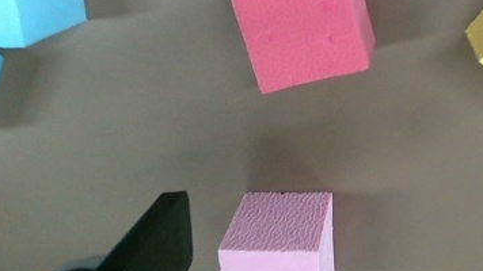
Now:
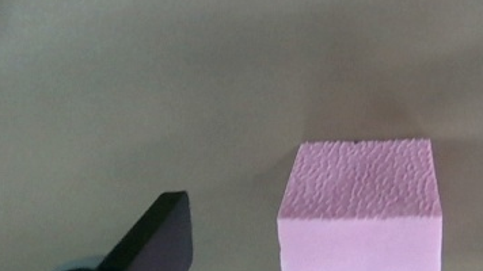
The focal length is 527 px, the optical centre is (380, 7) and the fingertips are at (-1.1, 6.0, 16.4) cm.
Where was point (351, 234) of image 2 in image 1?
[263, 261]
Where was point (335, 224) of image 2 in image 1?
[253, 254]
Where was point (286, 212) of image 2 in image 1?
[225, 245]
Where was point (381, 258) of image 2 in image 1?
out of view
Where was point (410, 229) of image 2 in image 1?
[299, 259]
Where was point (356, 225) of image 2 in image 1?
[266, 255]
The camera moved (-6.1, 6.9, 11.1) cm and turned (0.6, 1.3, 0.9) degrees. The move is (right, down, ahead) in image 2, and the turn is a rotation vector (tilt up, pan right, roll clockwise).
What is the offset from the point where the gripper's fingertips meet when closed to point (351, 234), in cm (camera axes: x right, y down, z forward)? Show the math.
Match in image 1: (263, 261)
Lens distortion: small
With the camera's turn undone = (263, 261) rotated by (-0.6, -1.3, -0.9) degrees = (254, 271)
Parallax in x = 254 − 351 = -97 px
Pixels from centre = 254 − 380 = -126 px
Depth = (focal length × move right − pixels from centre × move ahead) ÷ parallax = (527 × (-6.1) − (-126) × 11.1) ÷ (-97) = (-3214.7 − (-1398.6)) ÷ (-97) = -1816.1 ÷ (-97) = 18.7 cm
Right of the camera = (x − centre x) × depth ÷ focal length = (351 − 380) × 18.7 ÷ 527 = -1.0 cm
Down from the camera = (y − centre y) × depth ÷ focal length = (234 − 7) × 18.7 ÷ 527 = 8.1 cm
Offset = (right, down, depth) − fingertips = (-1.0, 8.1, 18.7) − (-1.1, 6.0, 16.4) = (0.1, 2.1, 2.3) cm
Between the fingers? no
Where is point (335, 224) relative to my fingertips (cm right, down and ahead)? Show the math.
Match in image 1: (253, 254)
Lens distortion: small
With the camera's turn undone = (253, 254) rotated by (-0.6, -1.3, -0.9) degrees = (244, 264)
Parallax in x = 244 − 335 = -91 px
Pixels from centre = 244 − 380 = -136 px
Depth = (focal length × move right − pixels from centre × move ahead) ÷ parallax = (527 × (-6.1) − (-136) × 11.1) ÷ (-91) = (-3214.7 − (-1509.6)) ÷ (-91) = -1705.1 ÷ (-91) = 18.7 cm
Right of the camera = (x − centre x) × depth ÷ focal length = (335 − 380) × 18.7 ÷ 527 = -1.6 cm
Down from the camera = (y − centre y) × depth ÷ focal length = (224 − 7) × 18.7 ÷ 527 = 7.7 cm
Offset = (right, down, depth) − fingertips = (-1.6, 7.7, 18.7) − (-1.1, 6.0, 16.4) = (-0.5, 1.7, 2.3) cm
Between the fingers? no
